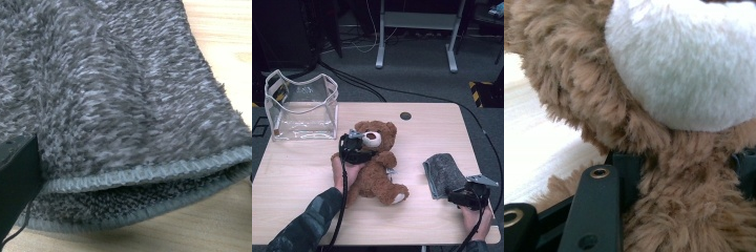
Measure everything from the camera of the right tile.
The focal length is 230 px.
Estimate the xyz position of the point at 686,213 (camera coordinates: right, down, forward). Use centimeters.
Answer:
(1.8, 2.8, 7.1)

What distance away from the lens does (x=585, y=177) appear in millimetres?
73

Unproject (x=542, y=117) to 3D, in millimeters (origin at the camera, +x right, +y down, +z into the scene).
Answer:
(-73, -7, 203)

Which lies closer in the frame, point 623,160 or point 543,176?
point 623,160

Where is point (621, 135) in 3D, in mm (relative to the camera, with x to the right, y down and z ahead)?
(-3, 3, 77)

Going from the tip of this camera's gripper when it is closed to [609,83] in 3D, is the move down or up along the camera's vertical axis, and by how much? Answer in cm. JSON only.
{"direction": "up", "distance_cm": 2.1}

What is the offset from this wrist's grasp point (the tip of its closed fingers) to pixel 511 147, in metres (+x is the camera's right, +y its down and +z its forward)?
(-0.114, 0.009, 0.076)

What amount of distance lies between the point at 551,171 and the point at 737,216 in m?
0.144

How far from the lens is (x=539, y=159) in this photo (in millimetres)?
183

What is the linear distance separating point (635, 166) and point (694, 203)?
0.075 ft

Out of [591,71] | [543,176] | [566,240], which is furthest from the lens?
[543,176]

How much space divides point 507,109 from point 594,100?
16.0 cm

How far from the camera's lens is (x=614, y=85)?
7.1cm

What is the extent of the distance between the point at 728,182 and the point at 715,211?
1.1 centimetres

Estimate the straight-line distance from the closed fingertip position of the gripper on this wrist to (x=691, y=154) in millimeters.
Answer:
38

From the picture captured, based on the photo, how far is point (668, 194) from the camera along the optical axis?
2.97 inches

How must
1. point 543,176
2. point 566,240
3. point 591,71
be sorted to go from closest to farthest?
point 566,240, point 591,71, point 543,176

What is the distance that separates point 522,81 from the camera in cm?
22.1

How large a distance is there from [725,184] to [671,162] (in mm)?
20

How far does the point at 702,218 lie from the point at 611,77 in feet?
0.173

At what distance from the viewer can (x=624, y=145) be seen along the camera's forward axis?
7.8 cm

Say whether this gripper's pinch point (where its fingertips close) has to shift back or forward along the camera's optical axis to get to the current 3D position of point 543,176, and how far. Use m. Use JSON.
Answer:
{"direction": "forward", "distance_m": 0.065}

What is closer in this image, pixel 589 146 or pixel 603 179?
pixel 603 179

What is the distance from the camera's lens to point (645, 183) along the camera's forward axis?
0.078 m

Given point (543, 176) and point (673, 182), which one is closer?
point (673, 182)

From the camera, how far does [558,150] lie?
0.188 meters

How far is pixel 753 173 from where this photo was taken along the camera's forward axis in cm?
7.4
